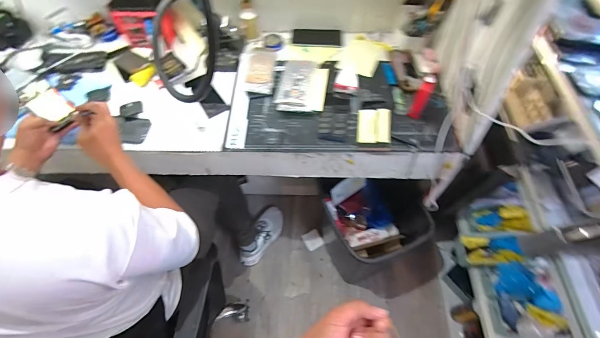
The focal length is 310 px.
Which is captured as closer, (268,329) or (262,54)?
(262,54)

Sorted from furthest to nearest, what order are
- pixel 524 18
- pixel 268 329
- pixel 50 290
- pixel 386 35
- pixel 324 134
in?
pixel 268 329, pixel 386 35, pixel 324 134, pixel 524 18, pixel 50 290

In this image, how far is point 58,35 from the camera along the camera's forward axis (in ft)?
3.105

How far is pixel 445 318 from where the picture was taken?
1.237 meters

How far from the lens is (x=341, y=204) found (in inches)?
47.42

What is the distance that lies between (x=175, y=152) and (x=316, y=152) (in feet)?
1.136

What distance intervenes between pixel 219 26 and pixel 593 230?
1.039m

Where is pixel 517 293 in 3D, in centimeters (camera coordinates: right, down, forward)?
(66.3, 37.7, 94.7)

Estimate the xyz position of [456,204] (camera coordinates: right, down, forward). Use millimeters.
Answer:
(546, 124, 1089)

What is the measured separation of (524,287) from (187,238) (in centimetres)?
98.3

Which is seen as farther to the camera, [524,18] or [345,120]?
[345,120]

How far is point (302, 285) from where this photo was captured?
134.1cm

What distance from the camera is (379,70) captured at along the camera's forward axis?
34.84 inches

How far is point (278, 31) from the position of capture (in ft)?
3.168

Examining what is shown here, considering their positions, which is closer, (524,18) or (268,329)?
(524,18)

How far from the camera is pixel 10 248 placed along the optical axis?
40.7 centimetres

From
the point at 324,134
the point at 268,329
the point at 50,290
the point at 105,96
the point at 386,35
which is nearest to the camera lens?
the point at 50,290

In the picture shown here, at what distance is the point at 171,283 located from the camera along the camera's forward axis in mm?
771

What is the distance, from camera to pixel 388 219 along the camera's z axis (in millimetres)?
1173

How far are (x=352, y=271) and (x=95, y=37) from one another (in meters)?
1.254

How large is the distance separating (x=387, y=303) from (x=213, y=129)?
3.375 ft

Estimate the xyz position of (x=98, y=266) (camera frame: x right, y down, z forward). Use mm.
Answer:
(-287, 139, 443)

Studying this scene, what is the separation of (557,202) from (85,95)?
155.4 cm
